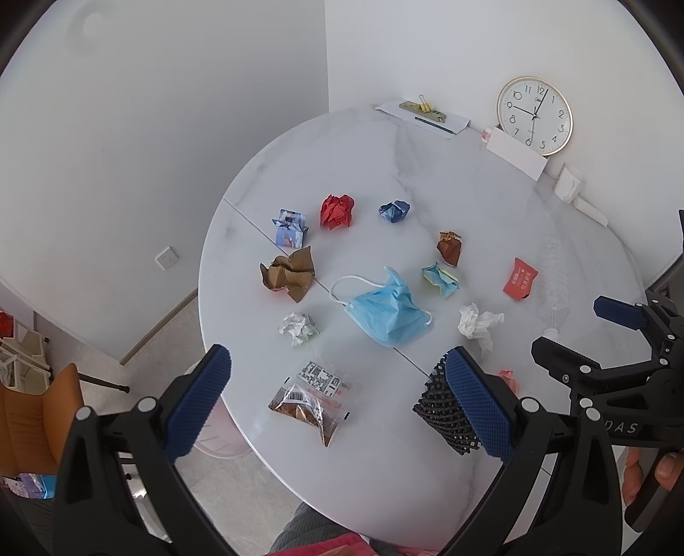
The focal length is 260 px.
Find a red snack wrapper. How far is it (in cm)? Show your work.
Pixel: (336, 211)
Opposite edges: (333, 228), (339, 197)
Apparent size = sqrt((339 - 333)^2 + (228 - 197)^2) = 32 px
Actual size: about 5.8 cm
Depth = focal length * actual size / apparent size = 260 * 5.8 / 32 = 47.1 cm
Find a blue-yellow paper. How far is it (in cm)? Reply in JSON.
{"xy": [435, 275], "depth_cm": 40.0}
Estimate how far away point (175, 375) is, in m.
1.05
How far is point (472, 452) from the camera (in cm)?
27.4
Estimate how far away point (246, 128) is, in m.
0.92
